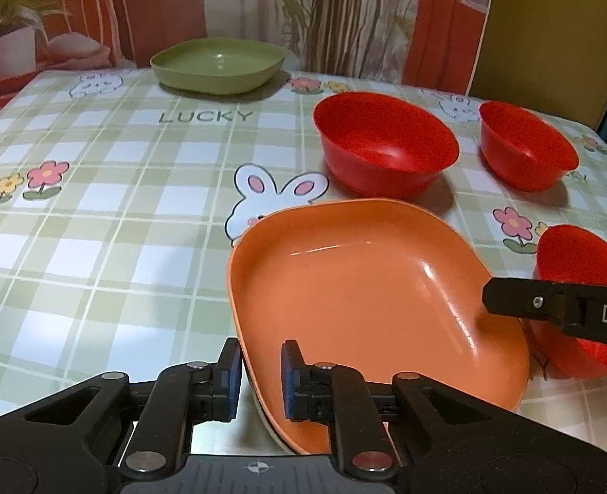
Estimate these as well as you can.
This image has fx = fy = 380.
Quick one: depth of the worktop at [60, 243] in centimeters?

Around 23.1 centimeters.

Measure the orange plate at [349, 290] to the spot at pixel [19, 363], straight line. (in centimeters)

Around 20.3 centimeters.

Along the viewing direction, how far away is the orange plate at [349, 290] in centimeters?

Around 23.4 centimeters.

Work out how far the spot at pixel [19, 363] is from the camera's viewpoint. (in centimeters)

Around 17.0 centimeters.

How much is the distance from the spot at pixel [465, 333] to the spot at pixel [158, 37] in centimeters?

Around 49.0 centimeters.

What distance is the spot at pixel [452, 22] from the camera at in centimeters?

Around 44.0 centimeters.

How far from the camera would you say the spot at pixel [122, 313] is in centimeters?

Around 20.6 centimeters.

What's farther from the viewpoint: the spot at pixel [158, 37] or the spot at pixel [554, 112]?

The spot at pixel [554, 112].

